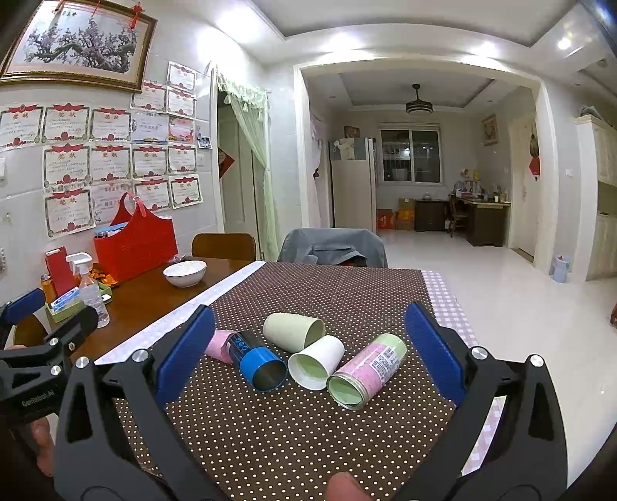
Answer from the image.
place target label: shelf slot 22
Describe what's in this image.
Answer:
A gripper with blue pads is over a dotted tablecloth with several cups lying on their sides, in a home with certificates on the wall and a fridge in the back room.
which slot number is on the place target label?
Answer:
The label says slot 22.
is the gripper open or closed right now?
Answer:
It's open.
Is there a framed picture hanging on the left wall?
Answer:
Yes, there's one up near the ceiling.
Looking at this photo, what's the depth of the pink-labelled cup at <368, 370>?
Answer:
28.6 centimetres
